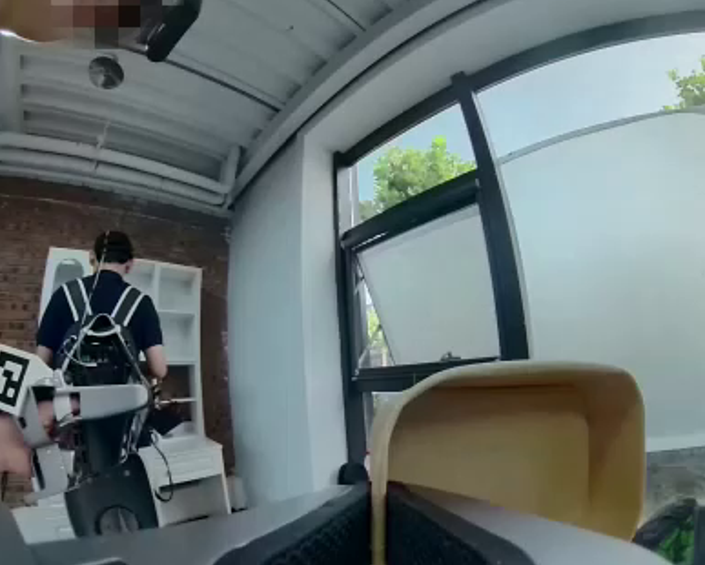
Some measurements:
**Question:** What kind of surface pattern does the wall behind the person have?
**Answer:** Reddish-brown brickwork

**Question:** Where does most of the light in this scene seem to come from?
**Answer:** Daylight through the large window

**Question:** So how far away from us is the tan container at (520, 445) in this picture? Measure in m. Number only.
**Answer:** 0.11

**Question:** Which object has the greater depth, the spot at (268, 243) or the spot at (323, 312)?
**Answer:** spot at (268, 243)

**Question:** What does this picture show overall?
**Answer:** A gripper holds a tan plastic container near a large window, while a person wearing a backpack-like rig stands facing white shelves in the background.

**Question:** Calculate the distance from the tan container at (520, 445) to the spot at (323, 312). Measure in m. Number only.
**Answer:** 1.41

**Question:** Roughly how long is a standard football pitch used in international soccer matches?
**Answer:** It is roughly 100 to 110 metres long.

